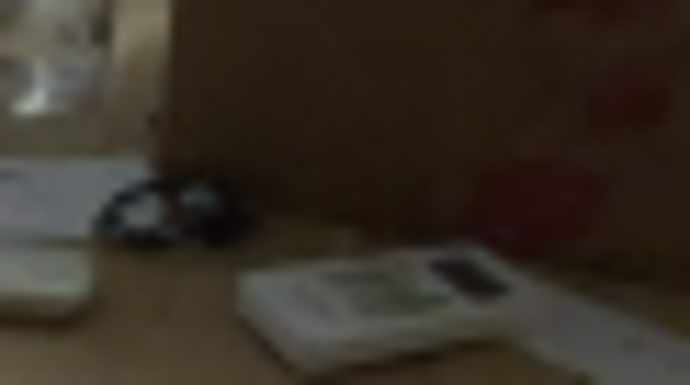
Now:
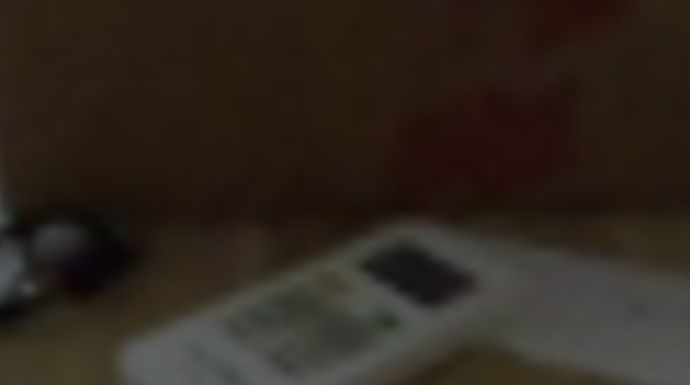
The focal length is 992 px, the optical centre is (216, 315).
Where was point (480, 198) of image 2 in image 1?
[525, 245]
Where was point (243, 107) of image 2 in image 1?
[358, 132]
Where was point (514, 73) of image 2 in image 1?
[569, 151]
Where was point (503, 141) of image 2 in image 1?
[551, 203]
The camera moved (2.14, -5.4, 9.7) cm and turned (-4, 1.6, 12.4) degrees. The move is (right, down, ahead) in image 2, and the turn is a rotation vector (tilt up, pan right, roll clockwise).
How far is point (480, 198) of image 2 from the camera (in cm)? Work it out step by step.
In image 1: (525, 245)
Lens distortion: too large to triangulate
Depth by eye ≈ 39.4 cm
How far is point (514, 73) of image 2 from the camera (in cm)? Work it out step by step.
In image 1: (569, 151)
Lens distortion: too large to triangulate
Depth by eye ≈ 36.1 cm
